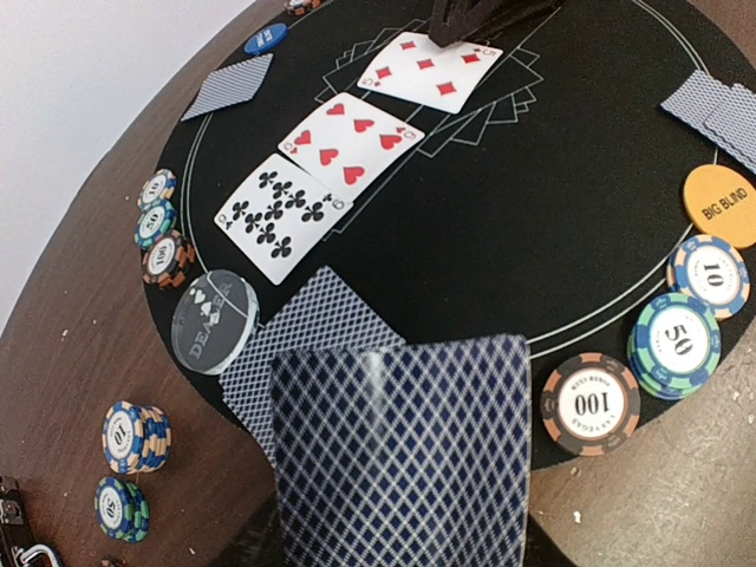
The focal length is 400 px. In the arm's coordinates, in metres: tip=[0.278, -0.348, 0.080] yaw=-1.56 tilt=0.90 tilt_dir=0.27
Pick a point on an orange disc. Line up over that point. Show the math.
Orange disc: at (721, 197)
Where the gripper would land: (392, 501)
Gap right in the image ≈ 0.152 m
Gap up in the image ≈ 0.114 m
Image right, in the arm's axes = (cos(yaw), sin(yaw)) = (cos(-1.56), sin(-1.56)) = (0.011, -1.000)
Image up, in the arm's axes = (-sin(yaw), cos(yaw)) = (1.000, 0.011)
Move = gap right × image right + gap up × image up = 0.152 × (0.011, -1.000) + 0.114 × (1.000, 0.011) = (0.116, -0.151) m
Goal = tip + move = (0.278, -0.348) + (0.116, -0.151) = (0.394, -0.499) m
Length of the move = √(0.116² + (-0.151)²) = 0.190 m
Lined up to begin with (within 0.02 m)? 0.190 ≥ 0.02, so no
